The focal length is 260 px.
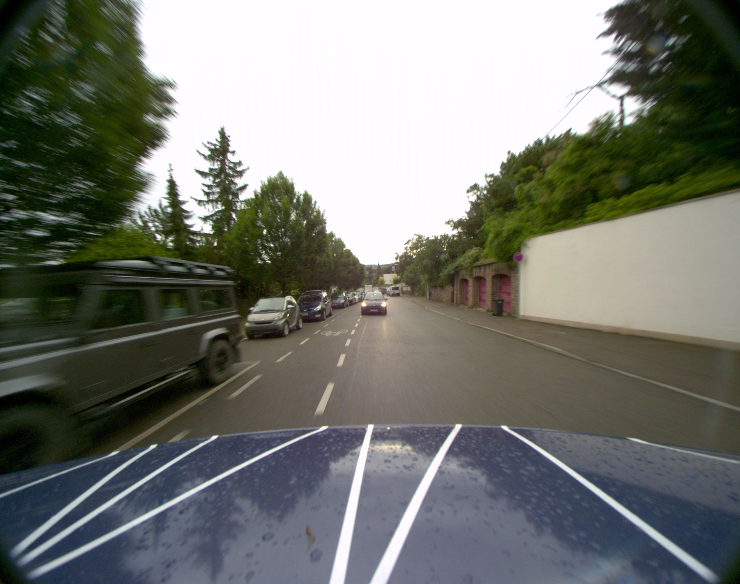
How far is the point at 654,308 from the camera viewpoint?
6335mm

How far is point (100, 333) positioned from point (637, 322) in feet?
34.5

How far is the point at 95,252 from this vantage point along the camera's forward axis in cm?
441

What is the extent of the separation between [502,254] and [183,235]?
17566 millimetres

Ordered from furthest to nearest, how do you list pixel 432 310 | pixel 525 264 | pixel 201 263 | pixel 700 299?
pixel 432 310 > pixel 201 263 > pixel 525 264 > pixel 700 299

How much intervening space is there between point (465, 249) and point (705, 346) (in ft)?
65.7

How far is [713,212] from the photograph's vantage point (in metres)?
5.22

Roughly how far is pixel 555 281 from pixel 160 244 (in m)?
19.0

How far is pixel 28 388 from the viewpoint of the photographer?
218 cm

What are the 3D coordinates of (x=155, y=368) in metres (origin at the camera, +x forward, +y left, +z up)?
(3.45, 2.87, -0.98)

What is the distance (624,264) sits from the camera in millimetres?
7053

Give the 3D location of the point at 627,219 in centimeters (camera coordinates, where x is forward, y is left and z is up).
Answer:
(717, -705, 207)

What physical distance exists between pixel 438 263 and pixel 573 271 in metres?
22.3

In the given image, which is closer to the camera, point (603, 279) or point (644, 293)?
point (644, 293)

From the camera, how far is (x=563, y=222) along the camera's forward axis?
1104 centimetres

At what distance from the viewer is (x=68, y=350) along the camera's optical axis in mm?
2534

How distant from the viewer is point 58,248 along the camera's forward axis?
11.8ft

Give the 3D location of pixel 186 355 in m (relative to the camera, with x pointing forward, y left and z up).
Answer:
(3.98, 2.84, -0.92)

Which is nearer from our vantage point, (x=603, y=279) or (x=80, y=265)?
(x=80, y=265)

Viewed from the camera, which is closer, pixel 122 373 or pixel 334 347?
pixel 122 373

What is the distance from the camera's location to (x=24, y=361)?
245cm

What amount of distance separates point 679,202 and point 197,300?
1065 cm

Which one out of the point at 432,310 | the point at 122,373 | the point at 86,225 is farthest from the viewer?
the point at 432,310
